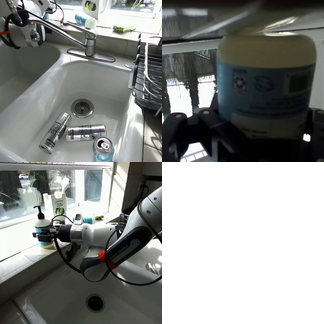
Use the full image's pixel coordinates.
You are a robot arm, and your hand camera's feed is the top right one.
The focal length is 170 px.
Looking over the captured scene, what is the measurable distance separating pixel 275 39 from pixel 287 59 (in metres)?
0.013

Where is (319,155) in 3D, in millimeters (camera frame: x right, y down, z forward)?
(33, 32, 77)

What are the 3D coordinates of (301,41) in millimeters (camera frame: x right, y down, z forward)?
(30, -21, 92)

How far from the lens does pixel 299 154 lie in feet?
0.287

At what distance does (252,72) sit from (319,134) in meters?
0.049

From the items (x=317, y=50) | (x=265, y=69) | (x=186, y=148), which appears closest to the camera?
(x=265, y=69)

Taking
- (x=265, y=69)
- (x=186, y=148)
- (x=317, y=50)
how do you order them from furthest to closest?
1. (x=317, y=50)
2. (x=186, y=148)
3. (x=265, y=69)

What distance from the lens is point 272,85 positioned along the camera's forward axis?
0.299 ft

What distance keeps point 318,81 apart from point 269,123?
26.9 cm

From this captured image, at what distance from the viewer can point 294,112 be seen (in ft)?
0.325

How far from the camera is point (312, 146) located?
8.4 centimetres

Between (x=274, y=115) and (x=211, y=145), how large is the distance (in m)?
0.044

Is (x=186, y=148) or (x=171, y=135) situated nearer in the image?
(x=171, y=135)

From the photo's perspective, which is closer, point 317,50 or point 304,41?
point 304,41

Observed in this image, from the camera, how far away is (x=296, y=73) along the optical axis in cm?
9.1

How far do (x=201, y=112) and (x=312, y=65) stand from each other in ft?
0.254

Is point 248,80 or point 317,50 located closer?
point 248,80

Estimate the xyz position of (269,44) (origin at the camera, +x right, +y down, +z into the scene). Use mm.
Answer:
(13, -19, 89)

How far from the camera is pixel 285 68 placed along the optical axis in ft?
0.291

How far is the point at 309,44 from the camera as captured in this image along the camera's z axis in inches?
3.69

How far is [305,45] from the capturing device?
0.301 feet

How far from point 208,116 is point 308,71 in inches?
2.66

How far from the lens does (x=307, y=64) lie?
92 millimetres
